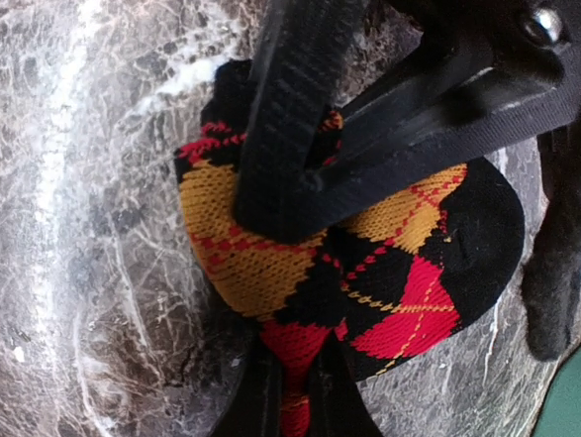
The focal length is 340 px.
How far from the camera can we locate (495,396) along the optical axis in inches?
6.18

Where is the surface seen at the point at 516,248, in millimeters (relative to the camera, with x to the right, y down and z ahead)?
(93, 12, 118)

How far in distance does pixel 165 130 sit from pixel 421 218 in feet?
0.24

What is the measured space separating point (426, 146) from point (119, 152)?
2.69 inches

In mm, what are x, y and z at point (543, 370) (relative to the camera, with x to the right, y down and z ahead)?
(186, 110, 183)

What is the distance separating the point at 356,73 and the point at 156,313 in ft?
0.29

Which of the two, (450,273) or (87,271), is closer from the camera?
(87,271)

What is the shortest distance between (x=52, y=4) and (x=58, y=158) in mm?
42

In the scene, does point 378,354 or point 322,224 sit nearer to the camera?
point 322,224

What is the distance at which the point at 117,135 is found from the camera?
0.243 ft

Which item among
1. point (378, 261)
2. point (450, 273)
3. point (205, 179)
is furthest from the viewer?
point (450, 273)

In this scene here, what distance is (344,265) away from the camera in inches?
3.28

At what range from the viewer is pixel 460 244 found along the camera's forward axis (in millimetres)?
104

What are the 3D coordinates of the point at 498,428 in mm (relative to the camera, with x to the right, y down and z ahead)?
(141, 141, 169)

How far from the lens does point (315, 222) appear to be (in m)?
0.07

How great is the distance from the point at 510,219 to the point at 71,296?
0.15 metres

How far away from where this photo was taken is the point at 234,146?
66mm

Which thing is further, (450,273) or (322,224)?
(450,273)

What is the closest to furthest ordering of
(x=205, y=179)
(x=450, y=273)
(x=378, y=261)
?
(x=205, y=179)
(x=378, y=261)
(x=450, y=273)

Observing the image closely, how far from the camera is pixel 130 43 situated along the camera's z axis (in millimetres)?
72

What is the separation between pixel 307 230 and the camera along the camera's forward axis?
0.07m

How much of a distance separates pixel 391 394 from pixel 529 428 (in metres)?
0.21

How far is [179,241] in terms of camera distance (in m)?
0.08
